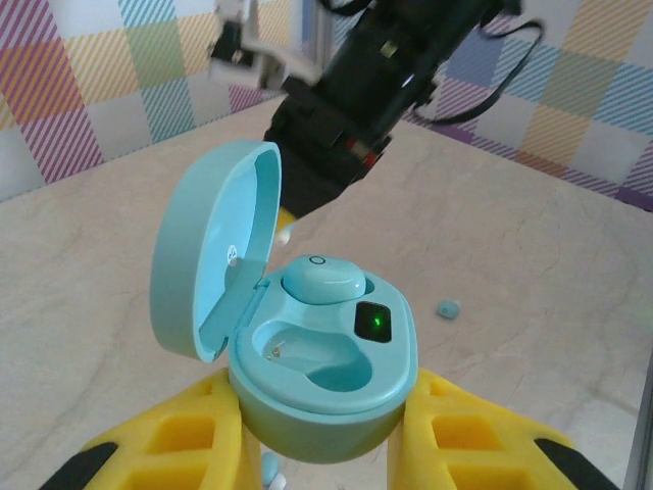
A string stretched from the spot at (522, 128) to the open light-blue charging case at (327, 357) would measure 30.3 in.
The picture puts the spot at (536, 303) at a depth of 17.2 in.
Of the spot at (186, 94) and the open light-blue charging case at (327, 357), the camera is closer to the open light-blue charging case at (327, 357).
